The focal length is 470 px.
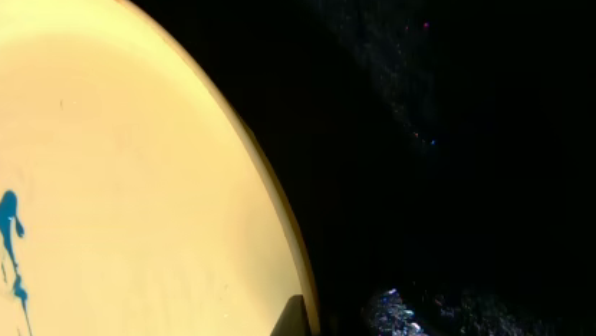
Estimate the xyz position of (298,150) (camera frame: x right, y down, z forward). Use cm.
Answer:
(0.0, -0.4, 11.5)

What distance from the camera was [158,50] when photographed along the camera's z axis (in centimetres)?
10.9

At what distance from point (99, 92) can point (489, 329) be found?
0.359 ft

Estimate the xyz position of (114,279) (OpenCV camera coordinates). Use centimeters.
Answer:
(-4.7, 2.9, 12.1)

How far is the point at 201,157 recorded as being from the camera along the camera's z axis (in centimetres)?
10.7

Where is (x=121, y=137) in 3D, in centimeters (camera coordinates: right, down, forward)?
(-4.4, -0.8, 11.5)

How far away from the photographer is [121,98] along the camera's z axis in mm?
115

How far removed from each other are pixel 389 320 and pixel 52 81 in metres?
0.10

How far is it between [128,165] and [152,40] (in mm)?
31

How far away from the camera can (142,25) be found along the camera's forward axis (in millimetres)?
108

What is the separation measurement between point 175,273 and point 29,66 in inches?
2.67

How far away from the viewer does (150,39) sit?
0.356 ft

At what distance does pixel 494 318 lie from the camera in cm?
10.5

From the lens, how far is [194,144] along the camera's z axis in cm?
10.8

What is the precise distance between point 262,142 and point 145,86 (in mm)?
31

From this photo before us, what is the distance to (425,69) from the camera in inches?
4.05

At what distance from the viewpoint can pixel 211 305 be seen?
11.0cm

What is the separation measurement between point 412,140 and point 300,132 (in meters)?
0.03
